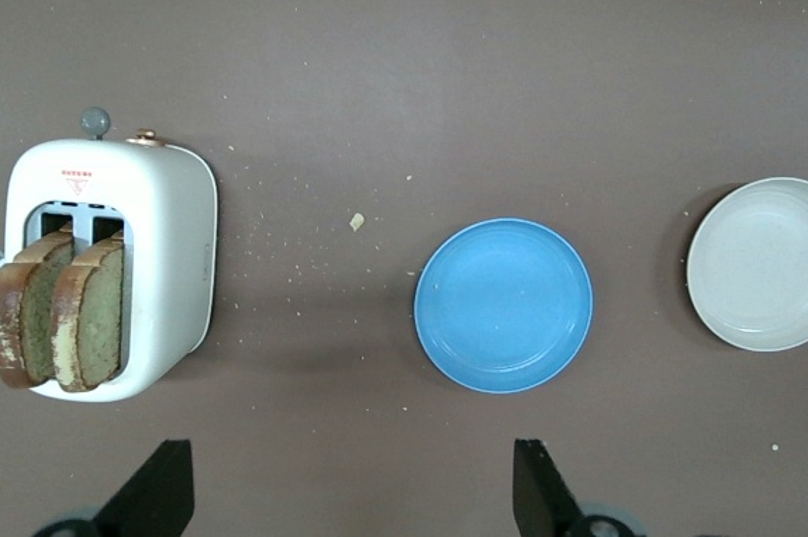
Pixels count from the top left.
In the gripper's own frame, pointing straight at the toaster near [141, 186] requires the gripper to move up.
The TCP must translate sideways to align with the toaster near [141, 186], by 0.191 m to the left.
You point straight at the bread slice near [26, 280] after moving 0.247 m to the left and 0.018 m up.
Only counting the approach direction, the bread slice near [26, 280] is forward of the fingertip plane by 0.220 m.
